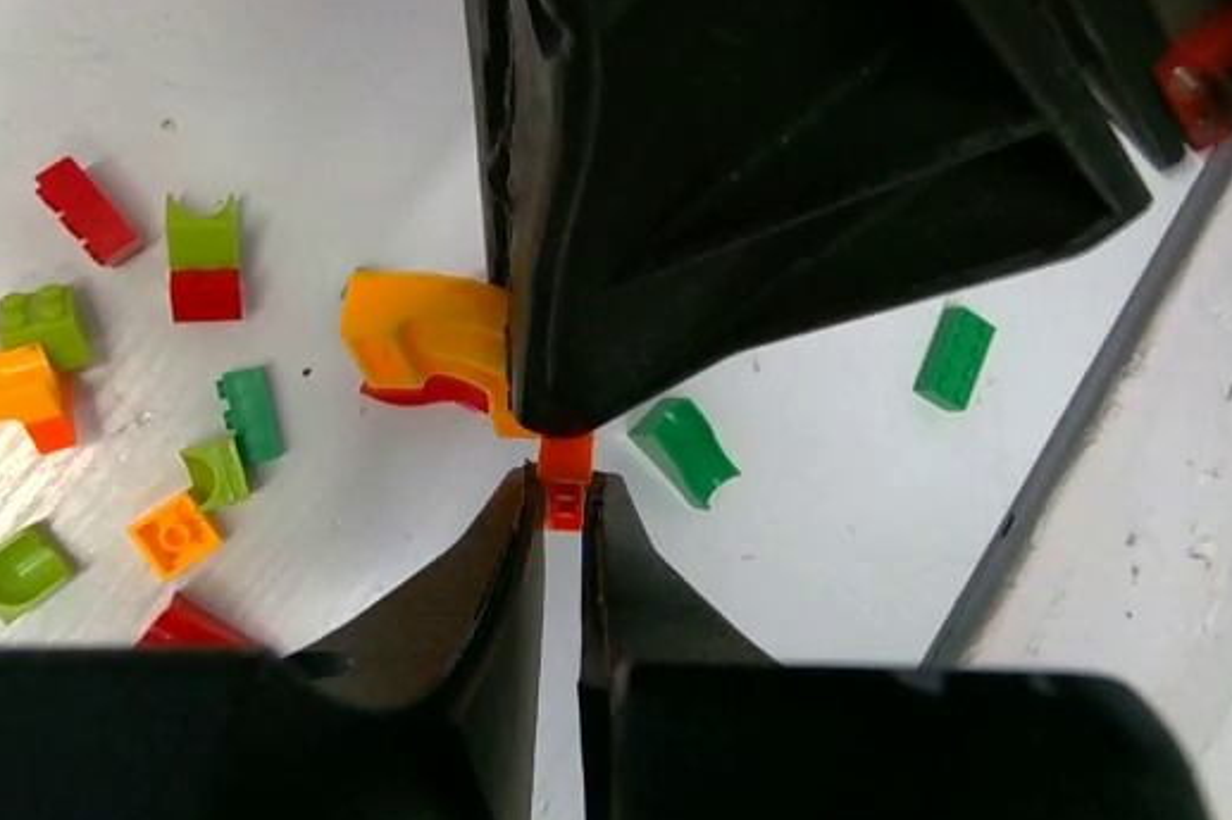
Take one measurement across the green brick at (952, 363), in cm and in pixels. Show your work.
Physical span ~ 3.3 cm
Edges: (937, 403), (972, 312)
Span in the image = sqrt((972 - 937)**2 + (403 - 312)**2) = 97 px
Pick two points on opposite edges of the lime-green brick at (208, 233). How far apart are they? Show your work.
Physical span ~ 1.6 cm
Edges: (165, 233), (239, 233)
Span in the image = 239 - 165 = 74 px
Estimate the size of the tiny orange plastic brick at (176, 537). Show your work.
Physical span ~ 1.6 cm
Edges: (156, 507), (193, 563)
Span in the image = sqrt((193 - 156)**2 + (563 - 507)**2) = 67 px
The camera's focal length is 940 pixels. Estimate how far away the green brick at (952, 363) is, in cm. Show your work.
Depth = focal length * physical span / span in the image = 940 * 3.3 / 97 = 32.0 cm
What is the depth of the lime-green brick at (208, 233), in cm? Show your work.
Depth = focal length * physical span / span in the image = 940 * 1.6 / 74 = 20.3 cm
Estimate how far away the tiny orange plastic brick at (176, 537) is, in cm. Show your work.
Depth = focal length * physical span / span in the image = 940 * 1.6 / 67 = 22.4 cm
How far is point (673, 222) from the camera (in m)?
0.10
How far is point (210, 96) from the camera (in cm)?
23.9
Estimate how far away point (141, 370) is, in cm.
23.2
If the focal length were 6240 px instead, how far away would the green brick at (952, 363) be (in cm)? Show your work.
Depth = focal length * physical span / span in the image = 6240 * 3.3 / 97 = 212.3 cm
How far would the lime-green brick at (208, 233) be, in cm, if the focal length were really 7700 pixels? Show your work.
Depth = focal length * physical span / span in the image = 7700 * 1.6 / 74 = 166.5 cm
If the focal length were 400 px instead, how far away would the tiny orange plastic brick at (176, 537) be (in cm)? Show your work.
Depth = focal length * physical span / span in the image = 400 * 1.6 / 67 = 9.6 cm
